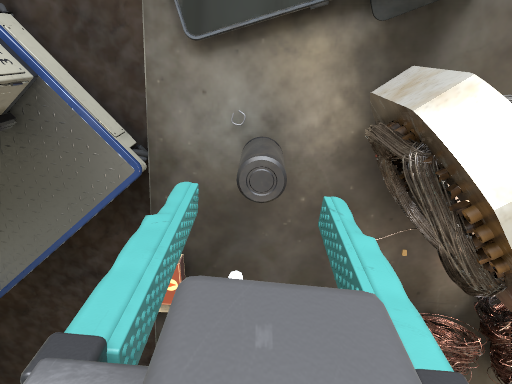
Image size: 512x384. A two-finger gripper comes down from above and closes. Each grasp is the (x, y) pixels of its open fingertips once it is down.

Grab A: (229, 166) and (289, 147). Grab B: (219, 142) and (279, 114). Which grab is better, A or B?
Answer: A

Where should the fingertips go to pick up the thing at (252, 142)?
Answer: [[224, 165], [299, 166]]

